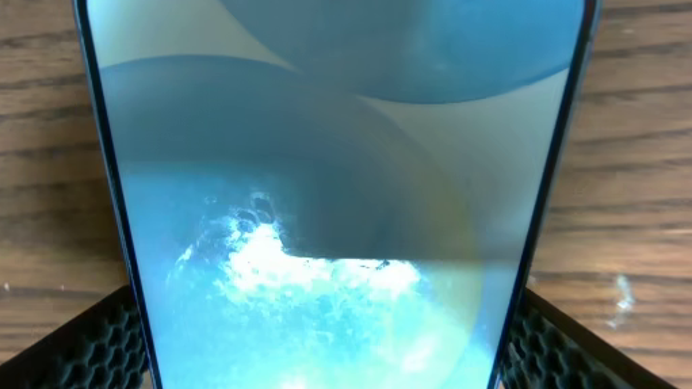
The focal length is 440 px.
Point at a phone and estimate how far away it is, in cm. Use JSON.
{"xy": [335, 76], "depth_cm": 6.6}
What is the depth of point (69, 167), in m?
0.085
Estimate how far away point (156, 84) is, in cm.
6.6
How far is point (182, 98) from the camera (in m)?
0.067
